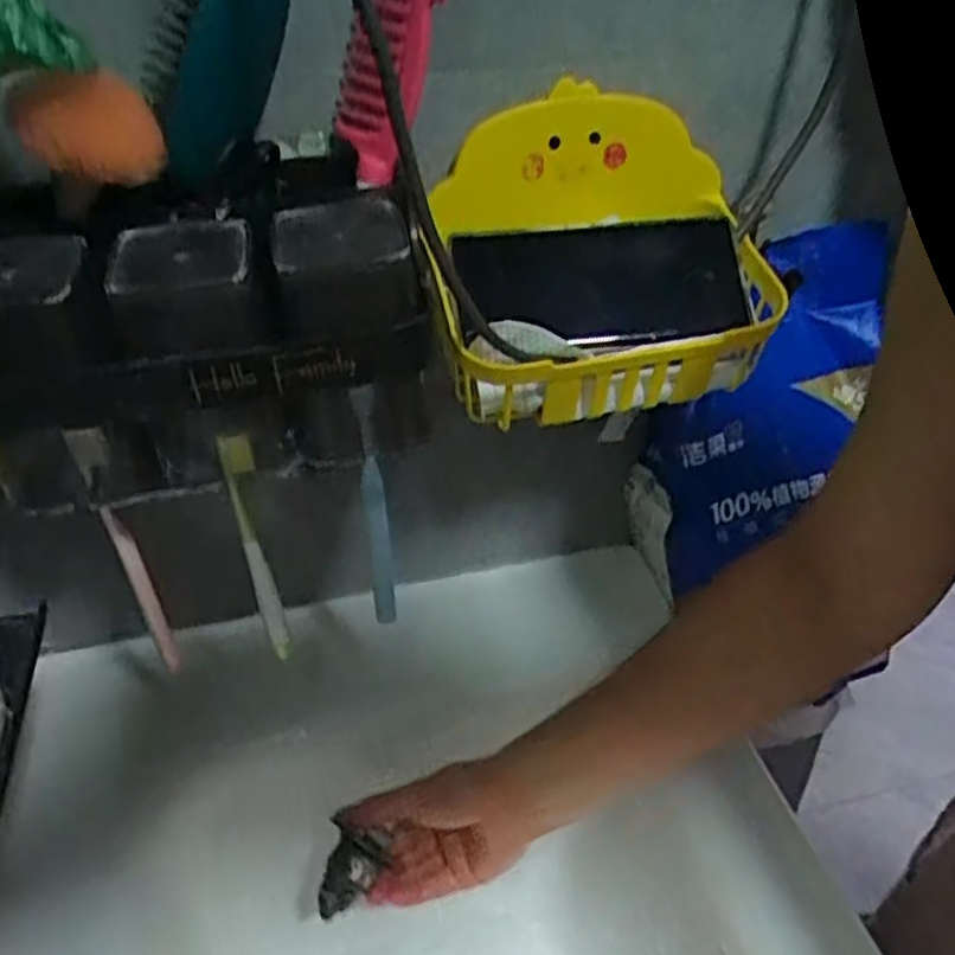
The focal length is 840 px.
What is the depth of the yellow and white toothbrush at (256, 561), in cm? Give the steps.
Opposite edges: (235, 434), (280, 659)
Real size across the view: about 12.4 cm
Size in the image = sqrt((280 - 235)^2 + (659 - 434)^2) = 229 px
Distance from the camera = focal length * real size / size in the image = 840 * 12.4 / 229 = 45.5 cm
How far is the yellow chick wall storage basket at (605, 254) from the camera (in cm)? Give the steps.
Opposite edges: (434, 298), (789, 298)
Real size across the view: about 20.0 cm
Size in the image = 789 - 434 = 355 px
Distance from the camera = focal length * real size / size in the image = 840 * 20.0 / 355 = 47.3 cm
